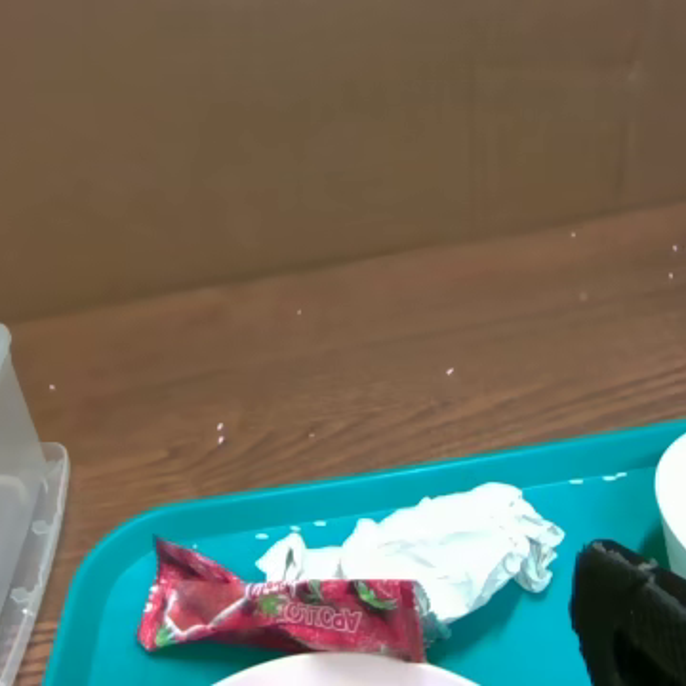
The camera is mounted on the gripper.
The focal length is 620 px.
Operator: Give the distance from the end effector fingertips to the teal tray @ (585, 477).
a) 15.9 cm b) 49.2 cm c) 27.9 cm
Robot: c)
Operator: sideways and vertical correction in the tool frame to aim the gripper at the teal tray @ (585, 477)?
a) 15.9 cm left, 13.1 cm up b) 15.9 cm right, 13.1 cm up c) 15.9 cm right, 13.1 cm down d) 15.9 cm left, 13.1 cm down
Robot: c)
